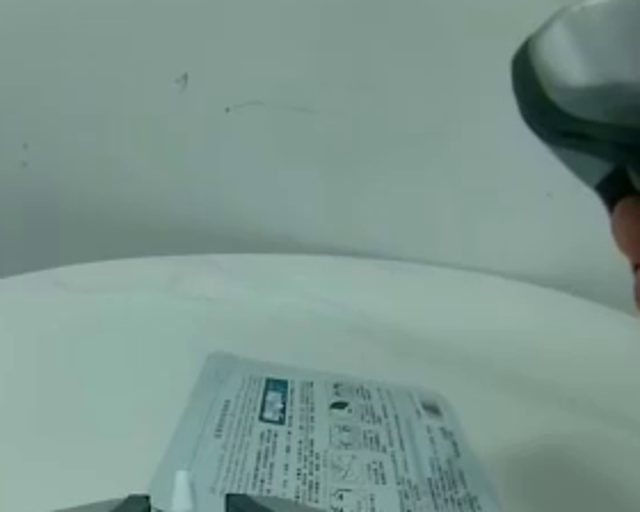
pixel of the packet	<344, 449>
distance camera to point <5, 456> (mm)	97
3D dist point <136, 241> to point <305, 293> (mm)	281
